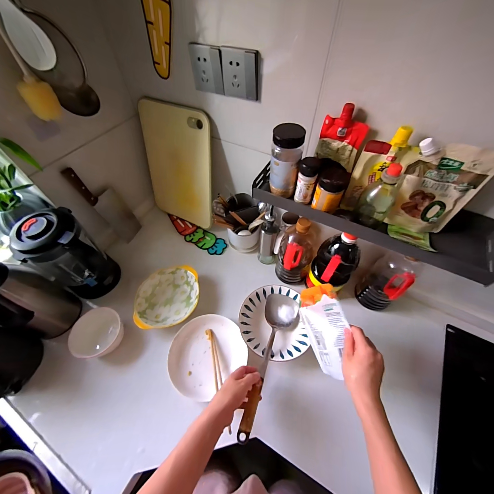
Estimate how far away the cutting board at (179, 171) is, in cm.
77.0
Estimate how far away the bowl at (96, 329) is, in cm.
64.5
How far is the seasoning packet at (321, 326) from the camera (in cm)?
50.2
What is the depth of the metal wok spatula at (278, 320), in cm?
56.0
